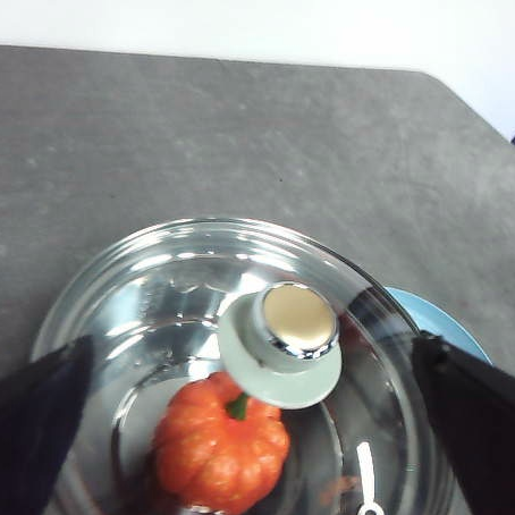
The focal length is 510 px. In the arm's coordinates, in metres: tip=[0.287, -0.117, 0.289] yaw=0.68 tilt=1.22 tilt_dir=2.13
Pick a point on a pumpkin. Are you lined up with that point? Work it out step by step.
Pumpkin: at (220, 440)
Where the gripper would land if lowered straight down: below the image
Error right in the image: about 0.034 m
Error up in the image: about 0.064 m
Image right, in the arm's axes = (cos(yaw), sin(yaw)) = (cos(0.68), sin(0.68)) = (0.778, 0.629)
Image up, in the arm's axes = (-sin(yaw), cos(yaw)) = (-0.629, 0.778)
Move = error right * image right + error up * image up = 0.034 * (0.778, 0.629) + 0.064 * (-0.629, 0.778) = (-0.014, 0.071) m
New position = tip + move = (0.287, -0.117) + (-0.014, 0.071) = (0.273, -0.046) m
Distance to move = sqrt((-0.014)^2 + 0.071^2) = 0.072 m
Lined up (within 0.02 m)? 0.072 >= 0.02, so no
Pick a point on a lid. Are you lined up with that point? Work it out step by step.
Lid: at (152, 298)
Where the gripper would land if lowered straight down: below the image
Error right in the image: about -0.020 m
Error up in the image: about 0.154 m
Image right, in the arm's axes = (cos(yaw), sin(yaw)) = (cos(0.68), sin(0.68)) = (0.778, 0.629)
Image up, in the arm's axes = (-sin(yaw), cos(yaw)) = (-0.629, 0.778)
Move = error right * image right + error up * image up = -0.020 * (0.778, 0.629) + 0.154 * (-0.629, 0.778) = (-0.112, 0.107) m
New position = tip + move = (0.287, -0.117) + (-0.112, 0.107) = (0.175, -0.010) m
Distance to move = sqrt((-0.112)^2 + 0.107^2) = 0.155 m
Lined up (within 0.02 m)? 0.155 >= 0.02, so no
